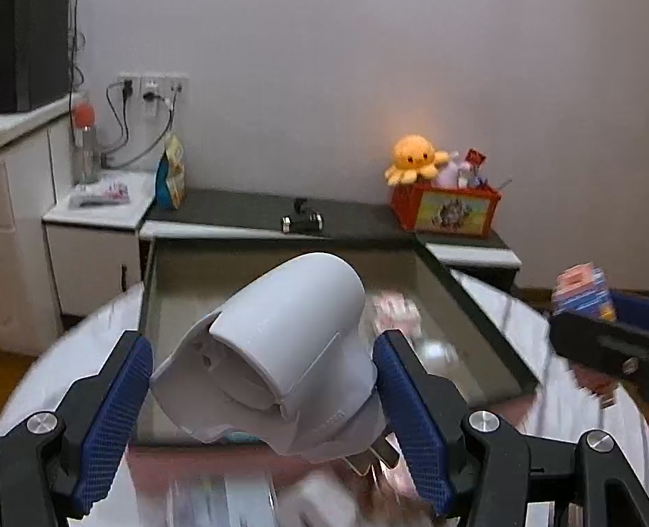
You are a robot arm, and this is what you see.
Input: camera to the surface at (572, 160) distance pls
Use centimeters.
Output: 154.0 centimeters
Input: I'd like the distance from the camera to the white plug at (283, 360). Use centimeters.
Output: 8.7 centimeters
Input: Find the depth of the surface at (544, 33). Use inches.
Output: 50.0 inches
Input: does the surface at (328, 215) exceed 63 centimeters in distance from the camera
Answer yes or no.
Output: Yes
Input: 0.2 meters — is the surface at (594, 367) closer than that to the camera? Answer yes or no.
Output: Yes
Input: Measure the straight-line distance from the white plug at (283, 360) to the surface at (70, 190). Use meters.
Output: 1.367 meters
